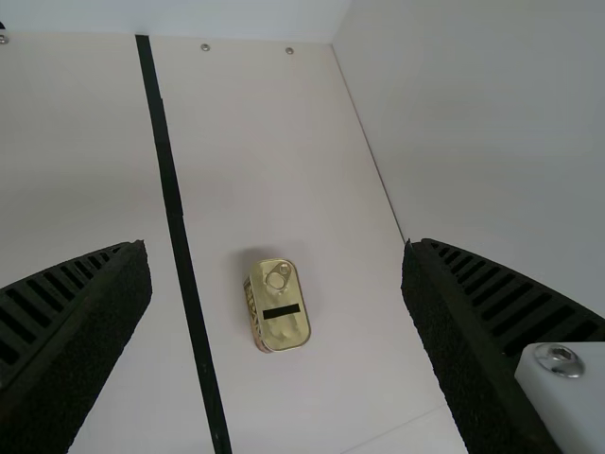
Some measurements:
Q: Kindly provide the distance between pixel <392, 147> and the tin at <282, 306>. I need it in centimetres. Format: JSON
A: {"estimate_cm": 29}
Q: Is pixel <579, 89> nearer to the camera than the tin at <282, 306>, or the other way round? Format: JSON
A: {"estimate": "pixel <579, 89>"}
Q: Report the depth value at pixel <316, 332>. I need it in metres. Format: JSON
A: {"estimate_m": 0.46}
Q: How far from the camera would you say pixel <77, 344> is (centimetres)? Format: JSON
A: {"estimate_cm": 8}
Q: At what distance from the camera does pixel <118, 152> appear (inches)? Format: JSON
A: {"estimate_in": 18}
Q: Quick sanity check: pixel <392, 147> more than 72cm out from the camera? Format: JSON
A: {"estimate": false}
